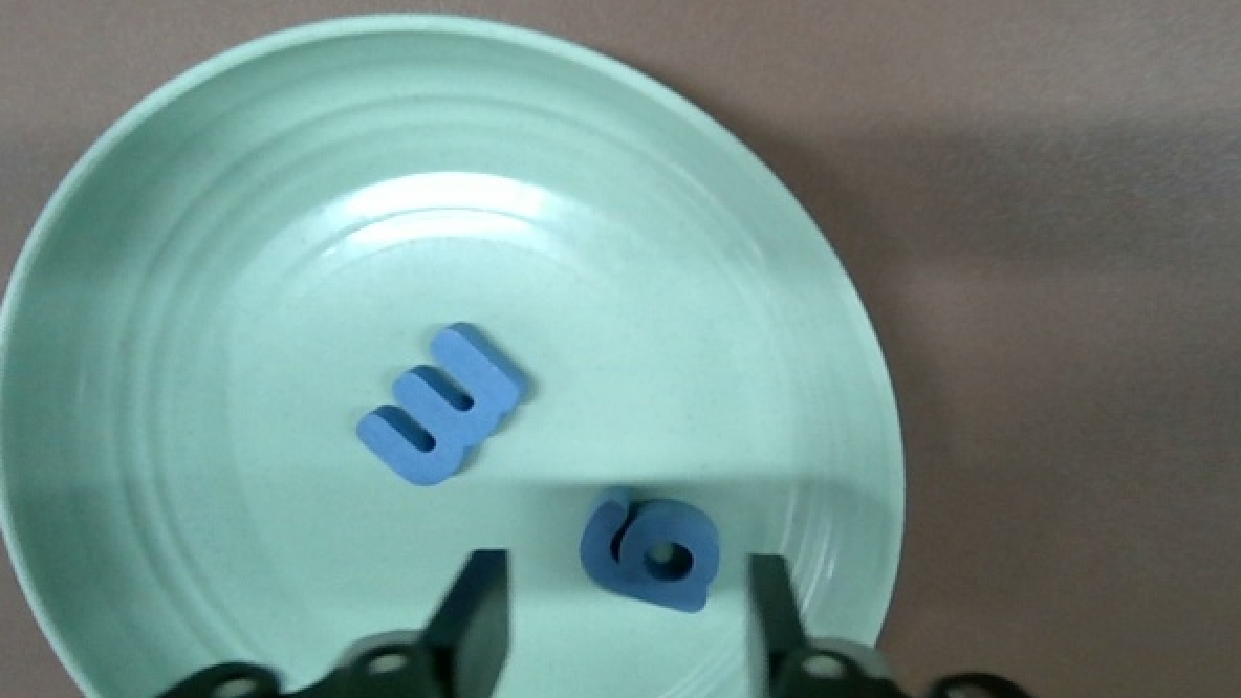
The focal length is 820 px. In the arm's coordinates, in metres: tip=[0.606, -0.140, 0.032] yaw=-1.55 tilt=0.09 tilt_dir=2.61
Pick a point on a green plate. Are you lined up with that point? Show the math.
Green plate: pixel (212, 116)
Where the gripper would land: (637, 566)
Offset right in the picture ≈ -0.085 m
Offset up in the picture ≈ 0.103 m
Picture right, in the arm's axes = (cos(yaw), sin(yaw)) = (cos(-1.55), sin(-1.55)) = (0.021, -1.000)
Picture up, in the arm's axes = (-sin(yaw), cos(yaw)) = (1.000, 0.021)
Move = offset right × picture right + offset up × picture up = -0.085 × (0.021, -1.000) + 0.103 × (1.000, 0.021) = (0.101, 0.087) m
Target = tip + move = (0.606, -0.140) + (0.101, 0.087) = (0.707, -0.053) m
Length of the move = √(0.101² + 0.087²) = 0.133 m
Lined up (within 0.02 m)? 0.133 ≥ 0.02, so no
